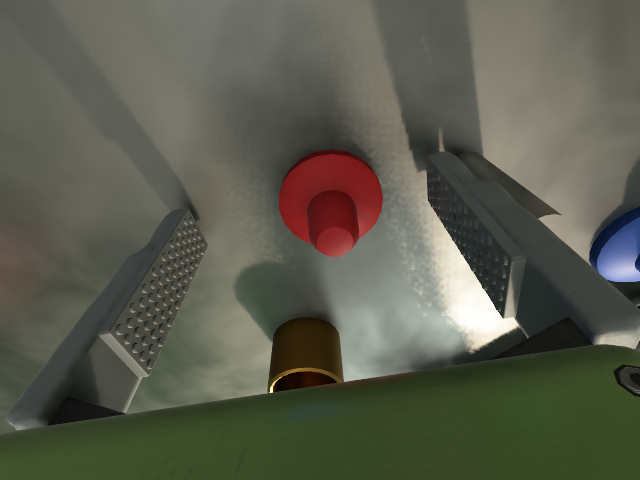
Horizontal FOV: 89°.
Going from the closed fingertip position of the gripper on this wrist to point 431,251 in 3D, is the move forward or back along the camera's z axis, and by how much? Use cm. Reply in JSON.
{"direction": "forward", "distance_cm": 2.8}

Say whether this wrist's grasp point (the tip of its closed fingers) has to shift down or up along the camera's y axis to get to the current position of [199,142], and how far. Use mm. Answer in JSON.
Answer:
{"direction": "up", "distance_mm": 25}

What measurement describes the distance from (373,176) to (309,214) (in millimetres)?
33

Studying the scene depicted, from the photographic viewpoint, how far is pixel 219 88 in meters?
0.12

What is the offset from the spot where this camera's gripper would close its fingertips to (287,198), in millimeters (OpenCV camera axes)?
(-9, -2, -3)

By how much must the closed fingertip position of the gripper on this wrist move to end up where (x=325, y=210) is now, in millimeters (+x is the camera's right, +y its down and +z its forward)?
(7, 5, -20)

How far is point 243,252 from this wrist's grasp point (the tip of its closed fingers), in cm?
4.9

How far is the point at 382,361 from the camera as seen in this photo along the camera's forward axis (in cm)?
22.8

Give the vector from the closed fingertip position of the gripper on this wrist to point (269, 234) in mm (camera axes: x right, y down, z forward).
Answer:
(-20, 13, 19)

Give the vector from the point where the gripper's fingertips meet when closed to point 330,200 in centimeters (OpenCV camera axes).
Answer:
(0.9, 0.0, -1.5)

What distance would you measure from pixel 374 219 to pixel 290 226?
39mm

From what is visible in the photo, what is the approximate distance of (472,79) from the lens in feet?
0.41

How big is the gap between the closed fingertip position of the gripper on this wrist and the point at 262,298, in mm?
73

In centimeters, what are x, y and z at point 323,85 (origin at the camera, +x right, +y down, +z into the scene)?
(0.1, -6.0, 12.5)

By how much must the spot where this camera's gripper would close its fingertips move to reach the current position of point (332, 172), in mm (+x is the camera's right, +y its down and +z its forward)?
(10, -12, -10)

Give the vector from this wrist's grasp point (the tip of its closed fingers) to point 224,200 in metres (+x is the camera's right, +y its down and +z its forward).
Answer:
(-0.040, -0.003, 0.008)

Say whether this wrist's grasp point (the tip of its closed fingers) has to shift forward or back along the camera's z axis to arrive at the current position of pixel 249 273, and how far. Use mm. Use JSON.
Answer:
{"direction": "forward", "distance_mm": 34}

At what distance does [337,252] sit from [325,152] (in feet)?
0.14

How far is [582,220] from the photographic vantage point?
0.16m

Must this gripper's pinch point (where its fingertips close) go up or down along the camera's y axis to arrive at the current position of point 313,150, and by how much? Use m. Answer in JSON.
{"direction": "up", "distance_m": 0.023}
